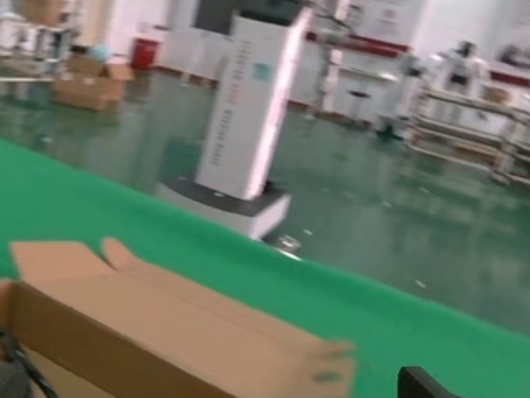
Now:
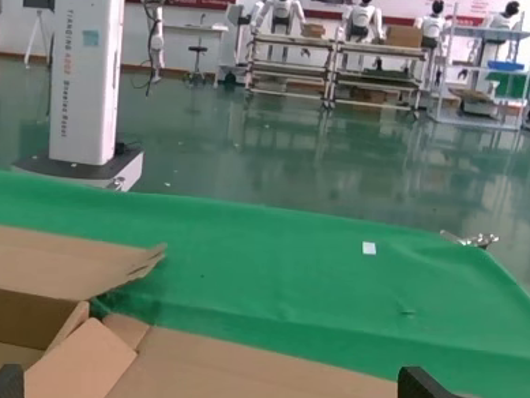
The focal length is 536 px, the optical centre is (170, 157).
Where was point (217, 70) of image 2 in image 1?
[375, 119]
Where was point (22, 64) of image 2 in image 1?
[179, 81]
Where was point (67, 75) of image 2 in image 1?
[230, 105]
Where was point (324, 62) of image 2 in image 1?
[502, 131]
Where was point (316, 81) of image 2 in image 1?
[489, 150]
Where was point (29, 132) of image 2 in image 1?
[174, 149]
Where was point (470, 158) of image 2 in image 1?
out of view
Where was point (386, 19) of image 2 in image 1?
out of view
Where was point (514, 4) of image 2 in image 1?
out of view
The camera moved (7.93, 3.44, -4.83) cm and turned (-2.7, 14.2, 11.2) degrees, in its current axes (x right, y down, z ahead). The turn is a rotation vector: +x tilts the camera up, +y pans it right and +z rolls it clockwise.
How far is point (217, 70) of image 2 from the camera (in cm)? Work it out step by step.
Same point in image 1: (375, 119)
Lens distortion: small
With the camera's turn undone = (375, 119) rotated by (2.7, -14.2, -11.2) degrees = (222, 72)
Parallax in x = 222 - 217 = 5 px, too small to triangulate
Estimated depth ~ 672.4 cm
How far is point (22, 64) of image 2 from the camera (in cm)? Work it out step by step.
Same point in image 1: (179, 81)
Lens distortion: small
With the camera's turn undone = (179, 81) rotated by (2.7, -14.2, -11.2) degrees = (26, 65)
Parallax in x = 26 - 22 = 4 px, too small to triangulate
Estimated depth ~ 714.7 cm
